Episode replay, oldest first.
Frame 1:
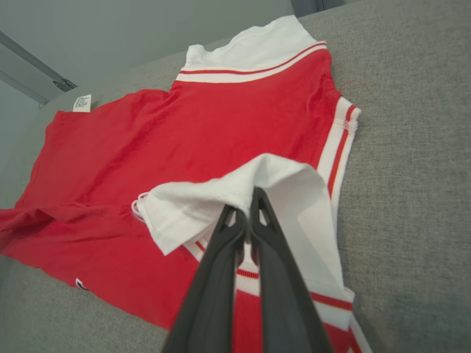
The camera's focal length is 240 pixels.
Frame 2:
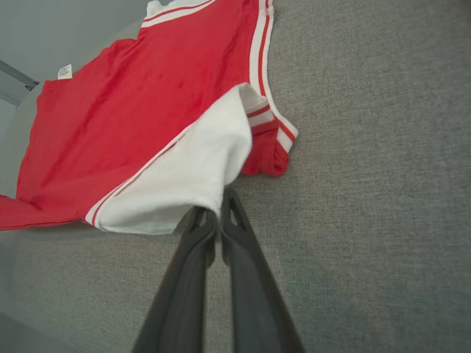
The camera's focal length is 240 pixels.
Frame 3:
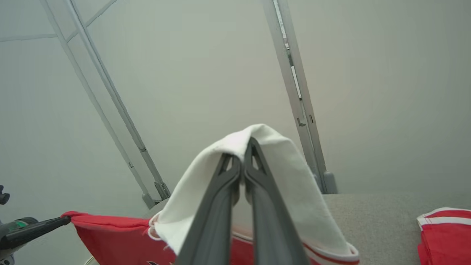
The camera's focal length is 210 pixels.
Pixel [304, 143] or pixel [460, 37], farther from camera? pixel [304, 143]
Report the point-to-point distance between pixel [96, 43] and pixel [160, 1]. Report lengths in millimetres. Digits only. 515
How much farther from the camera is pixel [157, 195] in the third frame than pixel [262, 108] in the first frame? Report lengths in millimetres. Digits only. 1178
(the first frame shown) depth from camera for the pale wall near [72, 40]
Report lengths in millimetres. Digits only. 737
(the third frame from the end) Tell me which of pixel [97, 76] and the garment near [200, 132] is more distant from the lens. pixel [97, 76]
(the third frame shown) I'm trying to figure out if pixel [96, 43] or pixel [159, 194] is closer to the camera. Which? pixel [96, 43]
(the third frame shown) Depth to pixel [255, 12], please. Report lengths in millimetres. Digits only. 703
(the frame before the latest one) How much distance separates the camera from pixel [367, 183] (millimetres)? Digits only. 152
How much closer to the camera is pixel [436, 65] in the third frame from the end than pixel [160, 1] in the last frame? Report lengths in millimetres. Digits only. 687
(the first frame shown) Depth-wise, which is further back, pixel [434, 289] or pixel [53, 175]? pixel [53, 175]
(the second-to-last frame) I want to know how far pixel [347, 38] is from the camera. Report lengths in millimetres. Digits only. 182
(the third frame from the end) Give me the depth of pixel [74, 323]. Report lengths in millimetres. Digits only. 219
